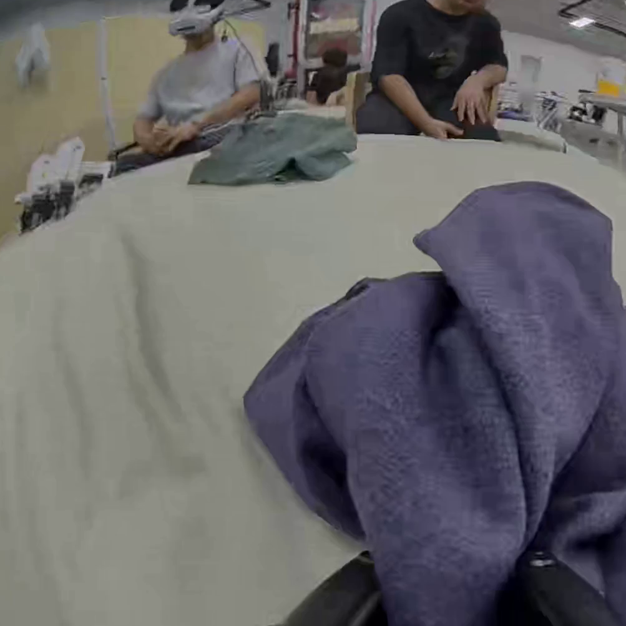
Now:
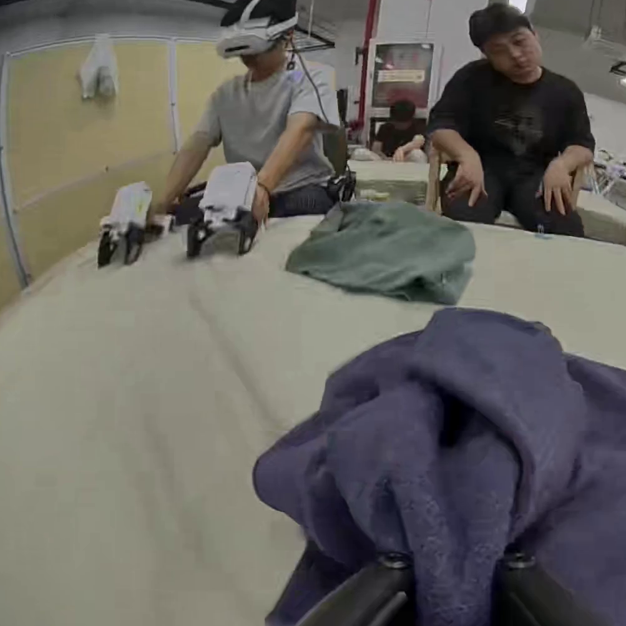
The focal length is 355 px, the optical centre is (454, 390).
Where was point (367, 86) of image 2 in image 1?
[299, 39]
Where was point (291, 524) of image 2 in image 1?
[128, 320]
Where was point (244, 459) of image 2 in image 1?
[113, 293]
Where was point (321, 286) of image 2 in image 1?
[214, 187]
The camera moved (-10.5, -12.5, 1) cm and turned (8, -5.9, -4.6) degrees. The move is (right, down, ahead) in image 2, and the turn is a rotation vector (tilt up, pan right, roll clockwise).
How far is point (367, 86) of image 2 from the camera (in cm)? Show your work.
Same point in image 1: (299, 39)
Lens distortion: too large to triangulate
Depth ≈ 250.7 cm
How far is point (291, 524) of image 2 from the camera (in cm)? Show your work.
Same point in image 1: (128, 320)
Lens distortion: too large to triangulate
Depth ≈ 19.8 cm
